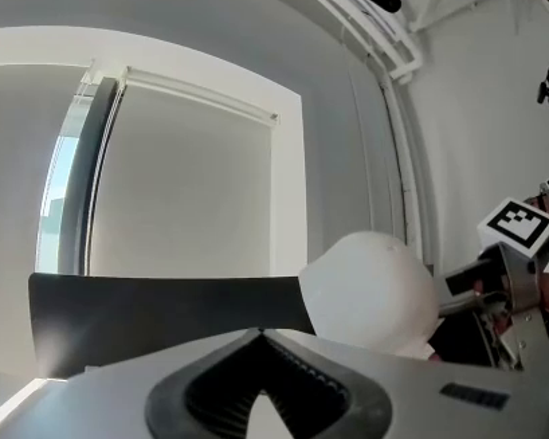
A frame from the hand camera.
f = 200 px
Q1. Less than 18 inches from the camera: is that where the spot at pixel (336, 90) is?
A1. no

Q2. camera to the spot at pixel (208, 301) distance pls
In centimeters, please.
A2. about 43.2 centimeters

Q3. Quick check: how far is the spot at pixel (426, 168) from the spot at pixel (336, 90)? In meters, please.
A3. about 1.256 meters

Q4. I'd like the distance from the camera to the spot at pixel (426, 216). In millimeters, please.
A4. about 1507 millimeters

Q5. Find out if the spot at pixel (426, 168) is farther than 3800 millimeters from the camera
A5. no

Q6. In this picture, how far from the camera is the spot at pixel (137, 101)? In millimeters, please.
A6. about 627 millimeters

